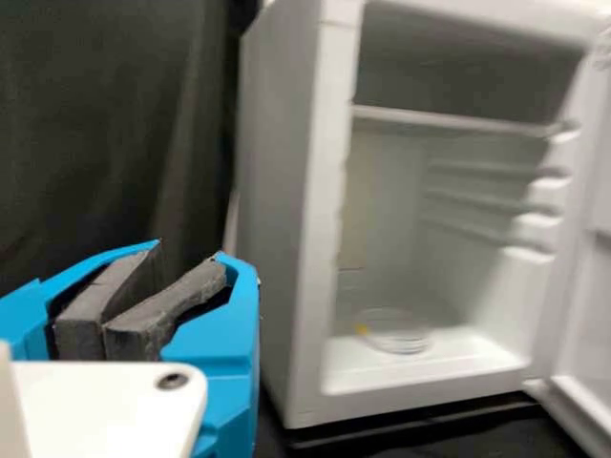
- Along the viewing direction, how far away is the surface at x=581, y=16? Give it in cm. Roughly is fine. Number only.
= 39
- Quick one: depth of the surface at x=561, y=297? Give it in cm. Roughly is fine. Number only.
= 46
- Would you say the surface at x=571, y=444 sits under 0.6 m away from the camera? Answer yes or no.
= Yes
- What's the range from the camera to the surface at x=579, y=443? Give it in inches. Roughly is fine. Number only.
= 17
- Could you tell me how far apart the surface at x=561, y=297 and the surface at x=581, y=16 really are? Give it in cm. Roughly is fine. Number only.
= 28
